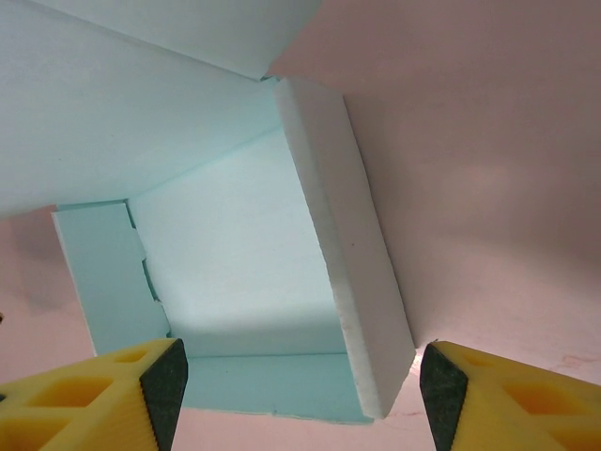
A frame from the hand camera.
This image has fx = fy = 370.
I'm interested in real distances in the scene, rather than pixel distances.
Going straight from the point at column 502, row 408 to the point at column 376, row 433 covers 11.2 cm.
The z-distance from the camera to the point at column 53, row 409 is 5.9 cm.
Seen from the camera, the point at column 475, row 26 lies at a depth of 10.9 cm.
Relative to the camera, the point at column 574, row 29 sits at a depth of 9.7 cm.
